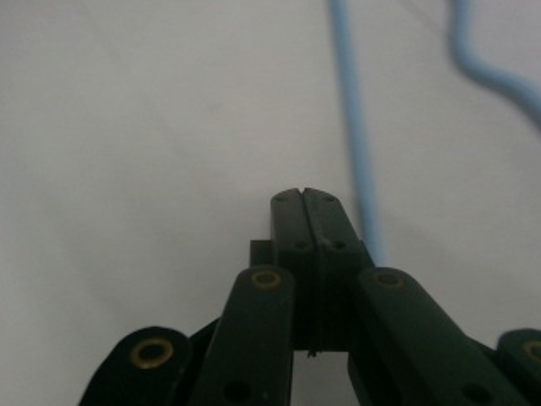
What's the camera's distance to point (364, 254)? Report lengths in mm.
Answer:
79
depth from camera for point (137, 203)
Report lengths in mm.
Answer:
124
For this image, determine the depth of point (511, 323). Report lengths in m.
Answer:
0.097
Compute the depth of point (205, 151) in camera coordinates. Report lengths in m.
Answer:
0.124
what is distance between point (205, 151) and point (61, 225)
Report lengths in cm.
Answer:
5.7
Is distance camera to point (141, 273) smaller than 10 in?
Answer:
yes
